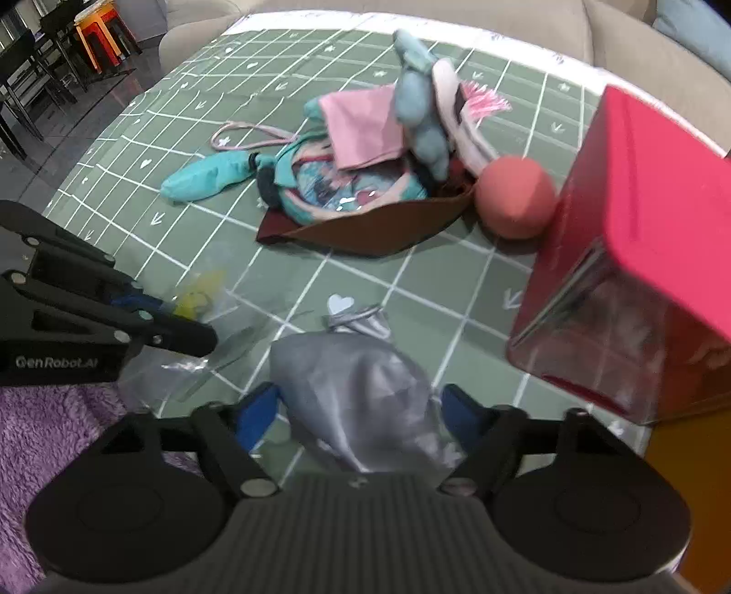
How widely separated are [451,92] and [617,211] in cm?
12.6

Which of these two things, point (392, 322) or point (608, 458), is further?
point (392, 322)

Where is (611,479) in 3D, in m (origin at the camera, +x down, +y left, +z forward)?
(0.035, -0.050, 0.048)

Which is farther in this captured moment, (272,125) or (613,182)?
(272,125)

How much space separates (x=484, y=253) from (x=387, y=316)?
0.242ft

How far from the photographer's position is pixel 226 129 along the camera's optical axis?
11.33 inches

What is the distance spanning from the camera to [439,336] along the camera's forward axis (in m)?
0.188

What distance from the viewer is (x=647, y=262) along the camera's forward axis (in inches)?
2.79

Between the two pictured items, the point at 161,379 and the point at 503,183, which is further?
the point at 161,379

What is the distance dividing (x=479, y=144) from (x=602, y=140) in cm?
11.1

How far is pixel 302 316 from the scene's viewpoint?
20.3 centimetres

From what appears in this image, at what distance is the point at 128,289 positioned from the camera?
0.479ft

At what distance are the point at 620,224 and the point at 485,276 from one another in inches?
4.83

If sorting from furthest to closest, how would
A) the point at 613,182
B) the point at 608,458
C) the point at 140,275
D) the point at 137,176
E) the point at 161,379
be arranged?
the point at 137,176, the point at 140,275, the point at 161,379, the point at 613,182, the point at 608,458

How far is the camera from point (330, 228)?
0.631ft

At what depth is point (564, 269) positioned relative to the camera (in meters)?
0.115

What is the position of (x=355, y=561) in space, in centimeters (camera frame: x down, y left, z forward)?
(3.5, 0.1, 3.8)

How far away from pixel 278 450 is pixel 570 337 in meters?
0.156

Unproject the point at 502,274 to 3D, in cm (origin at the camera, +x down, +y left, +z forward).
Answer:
(-2.0, -8.7, 19.7)

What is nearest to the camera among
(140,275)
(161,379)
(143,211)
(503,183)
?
(503,183)

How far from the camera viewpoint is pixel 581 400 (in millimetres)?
163

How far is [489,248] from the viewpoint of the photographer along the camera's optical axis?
205mm

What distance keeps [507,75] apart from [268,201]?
29.1cm
